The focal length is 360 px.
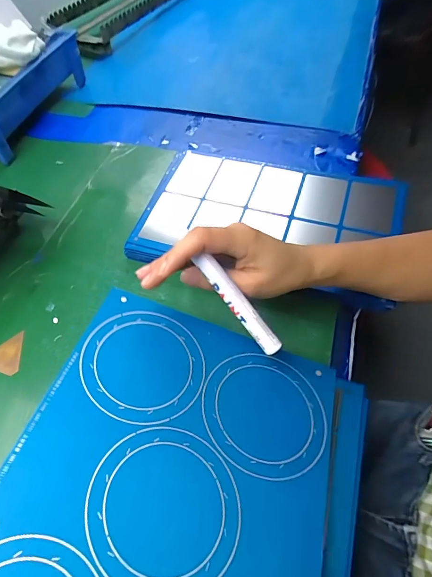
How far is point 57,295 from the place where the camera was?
1.301 ft

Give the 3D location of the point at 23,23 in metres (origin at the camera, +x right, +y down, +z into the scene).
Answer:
(-0.329, -0.443, 0.590)

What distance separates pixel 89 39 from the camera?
75.1 centimetres

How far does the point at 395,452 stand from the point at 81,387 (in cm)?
33.2

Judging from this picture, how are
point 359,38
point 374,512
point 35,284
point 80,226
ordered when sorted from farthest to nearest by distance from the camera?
point 359,38
point 80,226
point 35,284
point 374,512

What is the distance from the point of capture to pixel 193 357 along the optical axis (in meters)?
0.301

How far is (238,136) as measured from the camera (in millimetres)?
587

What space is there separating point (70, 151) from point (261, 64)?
403 millimetres

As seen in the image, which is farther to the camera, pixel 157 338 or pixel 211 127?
pixel 211 127

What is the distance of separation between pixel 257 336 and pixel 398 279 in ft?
0.490

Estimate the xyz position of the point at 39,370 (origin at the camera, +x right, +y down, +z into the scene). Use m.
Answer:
(-0.183, 0.085, 0.343)

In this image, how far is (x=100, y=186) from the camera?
20.05 inches

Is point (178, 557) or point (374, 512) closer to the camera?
point (178, 557)

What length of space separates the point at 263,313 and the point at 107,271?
7.63 inches

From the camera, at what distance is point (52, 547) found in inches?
7.63

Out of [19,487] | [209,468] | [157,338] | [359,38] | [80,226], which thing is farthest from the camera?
[359,38]

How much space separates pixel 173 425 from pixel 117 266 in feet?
0.763

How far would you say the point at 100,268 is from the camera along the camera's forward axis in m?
0.423

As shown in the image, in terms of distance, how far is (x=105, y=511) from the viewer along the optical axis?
0.214m

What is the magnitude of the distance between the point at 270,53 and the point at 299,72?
0.084 metres

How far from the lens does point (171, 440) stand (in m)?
0.252

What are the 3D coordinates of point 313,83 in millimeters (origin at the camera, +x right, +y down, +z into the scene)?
(165, -365, 692)

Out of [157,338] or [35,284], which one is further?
[35,284]
